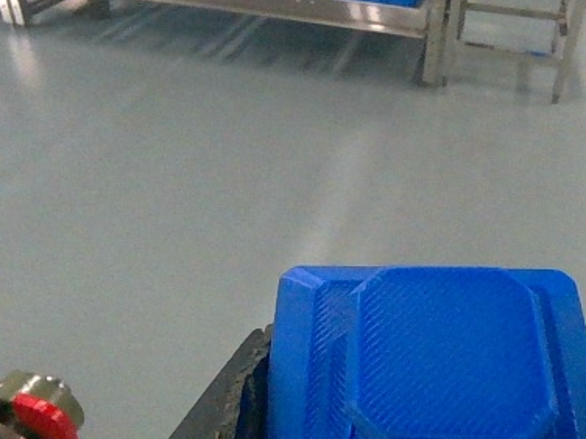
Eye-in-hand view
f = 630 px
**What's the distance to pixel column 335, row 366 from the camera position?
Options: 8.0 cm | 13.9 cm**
8.0 cm

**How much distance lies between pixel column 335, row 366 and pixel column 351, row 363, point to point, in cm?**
0.3 cm.

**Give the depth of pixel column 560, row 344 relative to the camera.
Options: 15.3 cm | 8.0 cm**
8.0 cm

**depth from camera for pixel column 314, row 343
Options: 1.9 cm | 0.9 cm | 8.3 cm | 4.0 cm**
8.3 cm

